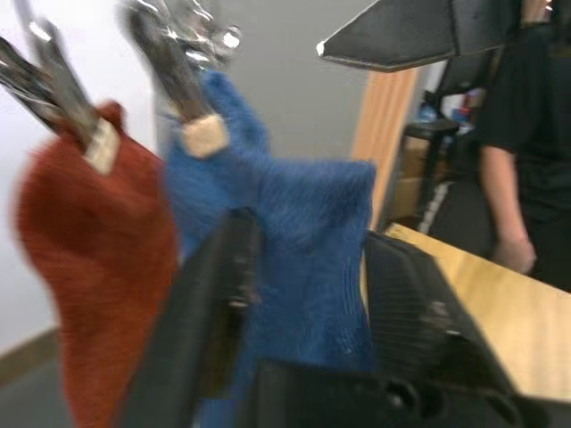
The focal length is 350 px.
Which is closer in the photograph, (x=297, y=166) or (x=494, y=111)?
(x=297, y=166)

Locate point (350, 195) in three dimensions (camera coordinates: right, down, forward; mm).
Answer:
(17, -5, 95)

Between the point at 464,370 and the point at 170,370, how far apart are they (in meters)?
0.050

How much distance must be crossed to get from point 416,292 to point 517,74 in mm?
972

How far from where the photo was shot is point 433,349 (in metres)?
0.067

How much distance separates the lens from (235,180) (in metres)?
0.101

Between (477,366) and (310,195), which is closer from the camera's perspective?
(477,366)

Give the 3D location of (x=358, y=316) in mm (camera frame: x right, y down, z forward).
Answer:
(21, 30, 103)

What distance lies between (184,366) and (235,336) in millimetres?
15

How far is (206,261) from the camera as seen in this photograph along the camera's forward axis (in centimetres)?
7.2

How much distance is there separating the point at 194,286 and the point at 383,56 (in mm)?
108

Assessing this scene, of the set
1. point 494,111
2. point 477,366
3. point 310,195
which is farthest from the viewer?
point 494,111

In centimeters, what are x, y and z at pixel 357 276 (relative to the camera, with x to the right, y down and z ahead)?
(2.0, 1.8, 10.0)

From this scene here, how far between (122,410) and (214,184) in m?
0.070

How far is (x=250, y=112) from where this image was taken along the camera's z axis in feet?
0.366

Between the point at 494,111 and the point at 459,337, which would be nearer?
the point at 459,337

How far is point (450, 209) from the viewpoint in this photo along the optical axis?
92.7 cm

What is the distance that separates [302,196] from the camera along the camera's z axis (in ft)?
0.315

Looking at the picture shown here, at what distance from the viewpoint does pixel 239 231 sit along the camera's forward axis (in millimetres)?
87

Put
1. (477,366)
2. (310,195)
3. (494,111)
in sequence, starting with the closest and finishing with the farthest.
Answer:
(477,366) → (310,195) → (494,111)

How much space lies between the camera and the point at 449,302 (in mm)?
71

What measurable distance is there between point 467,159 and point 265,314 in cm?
93.7

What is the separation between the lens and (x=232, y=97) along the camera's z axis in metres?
0.107
